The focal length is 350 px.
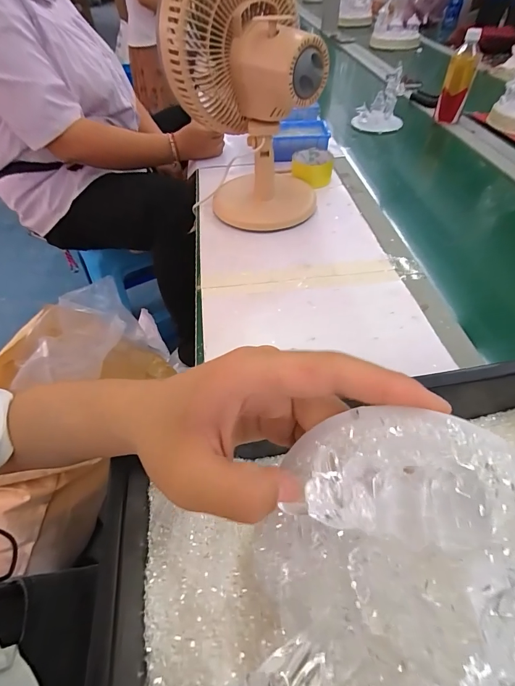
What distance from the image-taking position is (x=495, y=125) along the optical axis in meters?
0.906

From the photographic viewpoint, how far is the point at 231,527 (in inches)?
11.03

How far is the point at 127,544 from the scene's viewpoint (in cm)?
26.4

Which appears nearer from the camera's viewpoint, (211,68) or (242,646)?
(242,646)

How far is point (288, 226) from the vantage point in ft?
2.017

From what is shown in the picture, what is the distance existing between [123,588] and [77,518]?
57.7 cm

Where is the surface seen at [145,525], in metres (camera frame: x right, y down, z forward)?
(-0.087, 0.141, 0.274)

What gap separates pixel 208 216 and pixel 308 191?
192 mm

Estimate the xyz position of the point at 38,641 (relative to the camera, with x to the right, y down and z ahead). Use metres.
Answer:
(-0.213, 0.290, 0.345)

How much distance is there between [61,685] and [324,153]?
87.1cm

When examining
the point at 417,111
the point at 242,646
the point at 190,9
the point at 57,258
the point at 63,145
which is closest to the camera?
the point at 242,646

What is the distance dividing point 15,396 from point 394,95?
1.033 m

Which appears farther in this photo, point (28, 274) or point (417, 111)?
point (28, 274)

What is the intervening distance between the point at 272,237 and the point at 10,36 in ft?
1.940

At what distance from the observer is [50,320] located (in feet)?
2.196

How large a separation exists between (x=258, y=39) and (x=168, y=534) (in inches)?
22.95

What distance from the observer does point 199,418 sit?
158 millimetres

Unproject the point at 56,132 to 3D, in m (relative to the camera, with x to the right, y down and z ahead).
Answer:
(-0.399, -0.419, 0.704)

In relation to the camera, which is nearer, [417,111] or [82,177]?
[82,177]

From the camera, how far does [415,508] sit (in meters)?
0.127

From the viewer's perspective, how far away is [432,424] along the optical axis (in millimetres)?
130

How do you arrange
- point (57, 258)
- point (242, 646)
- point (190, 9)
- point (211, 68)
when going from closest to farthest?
point (242, 646), point (190, 9), point (211, 68), point (57, 258)

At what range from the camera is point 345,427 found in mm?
151
